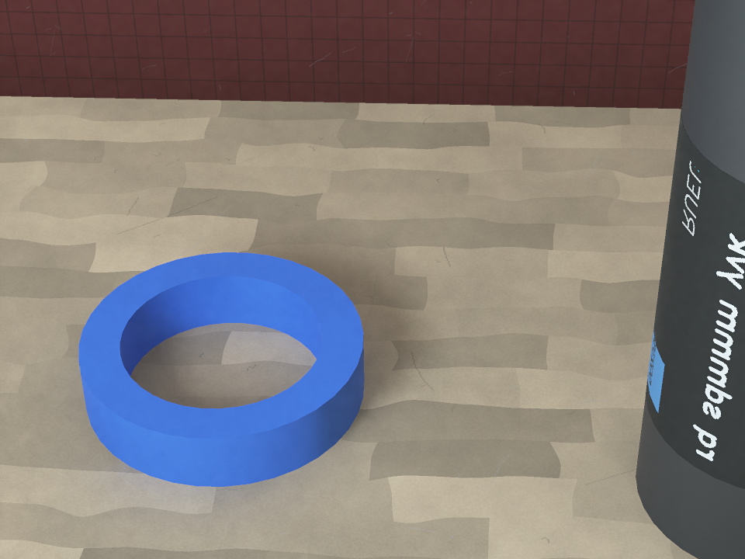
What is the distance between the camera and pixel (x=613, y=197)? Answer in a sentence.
The depth at pixel (x=613, y=197) is 73 cm.

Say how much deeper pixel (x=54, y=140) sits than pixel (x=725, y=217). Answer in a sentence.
Pixel (x=54, y=140) is more remote from the camera than pixel (x=725, y=217) by 29 cm.

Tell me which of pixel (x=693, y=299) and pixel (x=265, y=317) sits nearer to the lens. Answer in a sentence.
Of the two, pixel (x=693, y=299) and pixel (x=265, y=317), the one nearest the camera is pixel (x=693, y=299).

